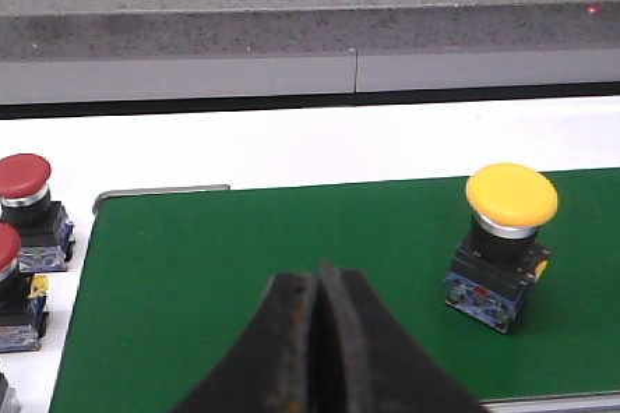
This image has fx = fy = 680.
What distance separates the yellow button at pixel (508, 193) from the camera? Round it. 12 in.
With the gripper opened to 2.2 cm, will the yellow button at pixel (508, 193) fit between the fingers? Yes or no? No.
